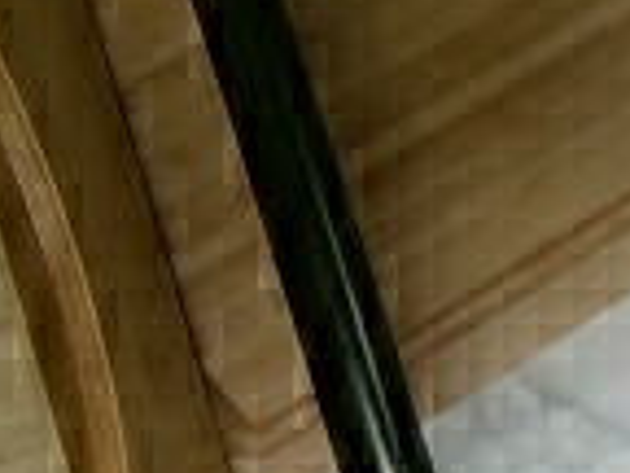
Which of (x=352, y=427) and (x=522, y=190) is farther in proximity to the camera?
(x=522, y=190)

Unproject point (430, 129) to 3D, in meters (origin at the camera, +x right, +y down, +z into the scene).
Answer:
(0.034, -0.031, 0.394)

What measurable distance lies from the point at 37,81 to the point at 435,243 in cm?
12.2

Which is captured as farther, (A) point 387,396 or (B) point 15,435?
(B) point 15,435

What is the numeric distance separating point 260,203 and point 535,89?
107mm

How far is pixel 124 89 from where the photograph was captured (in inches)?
15.97

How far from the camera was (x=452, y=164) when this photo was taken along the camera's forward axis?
0.392 metres

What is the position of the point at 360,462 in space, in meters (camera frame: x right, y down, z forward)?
(0.011, 0.052, 0.313)

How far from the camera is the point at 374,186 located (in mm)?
395

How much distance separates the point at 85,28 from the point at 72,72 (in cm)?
3.2

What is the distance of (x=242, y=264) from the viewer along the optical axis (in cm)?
39.6

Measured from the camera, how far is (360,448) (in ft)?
1.028

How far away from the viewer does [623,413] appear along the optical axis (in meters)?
0.393

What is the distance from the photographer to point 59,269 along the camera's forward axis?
31.8 cm

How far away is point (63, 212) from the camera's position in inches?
12.62

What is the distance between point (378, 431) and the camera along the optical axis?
0.314 meters

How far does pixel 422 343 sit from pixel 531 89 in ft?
0.265

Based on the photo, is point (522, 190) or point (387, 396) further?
point (522, 190)

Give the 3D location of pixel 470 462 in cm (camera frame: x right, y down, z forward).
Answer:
(4.6, 6.7, 40.1)

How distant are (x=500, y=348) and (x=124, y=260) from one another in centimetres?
11.1

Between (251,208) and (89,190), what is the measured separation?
0.214ft
